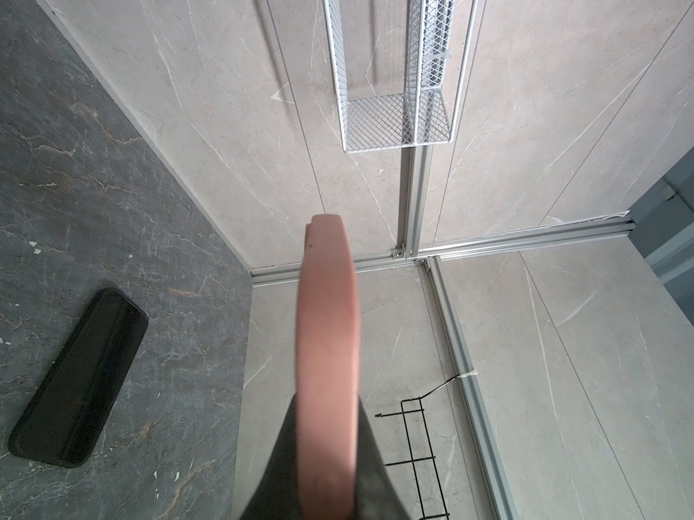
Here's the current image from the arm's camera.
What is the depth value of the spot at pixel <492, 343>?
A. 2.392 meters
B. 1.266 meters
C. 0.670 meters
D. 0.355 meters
C.
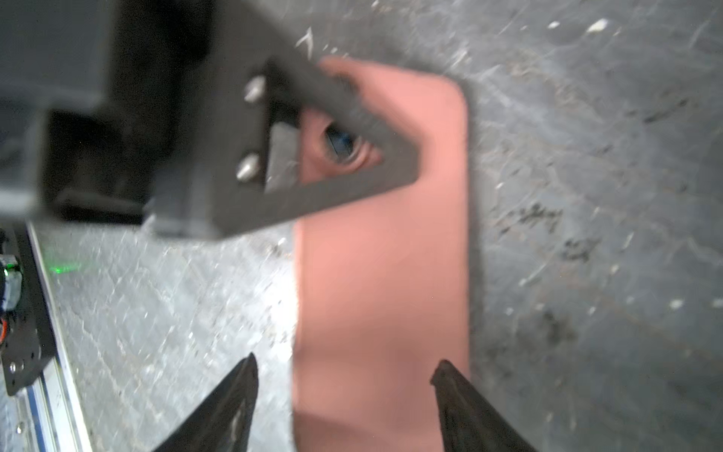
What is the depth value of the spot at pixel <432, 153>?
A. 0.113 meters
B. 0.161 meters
A.
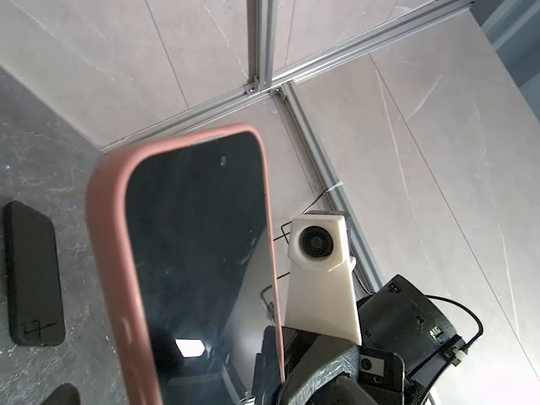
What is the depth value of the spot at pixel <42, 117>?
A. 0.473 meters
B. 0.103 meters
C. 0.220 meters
A.
